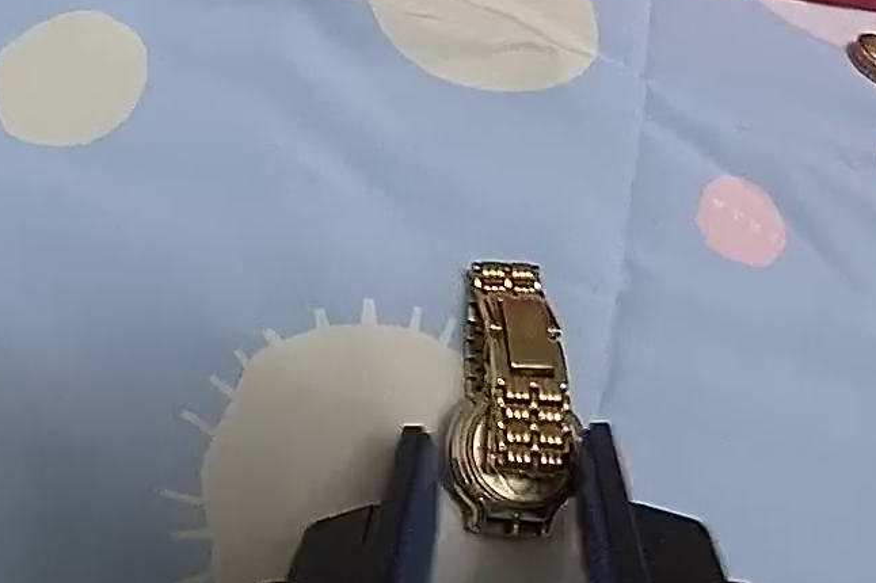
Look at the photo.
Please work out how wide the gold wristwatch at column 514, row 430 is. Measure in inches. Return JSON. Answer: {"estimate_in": 0.7}
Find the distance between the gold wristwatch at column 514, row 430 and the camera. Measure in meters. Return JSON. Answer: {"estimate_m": 0.126}
